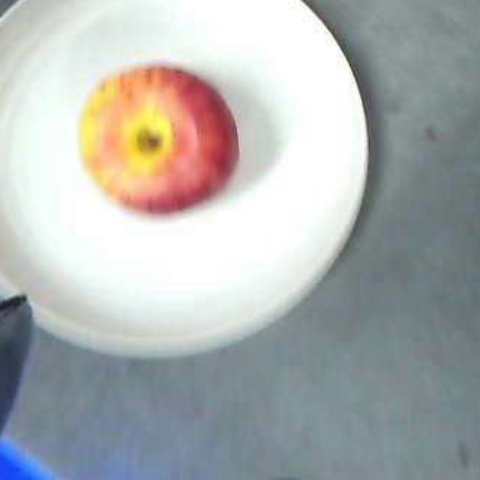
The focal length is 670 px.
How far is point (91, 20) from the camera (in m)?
0.343
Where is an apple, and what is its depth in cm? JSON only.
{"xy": [157, 137], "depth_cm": 28.2}
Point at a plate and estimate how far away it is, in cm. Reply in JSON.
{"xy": [119, 280], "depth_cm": 32.8}
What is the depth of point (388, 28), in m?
0.361
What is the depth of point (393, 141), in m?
0.352
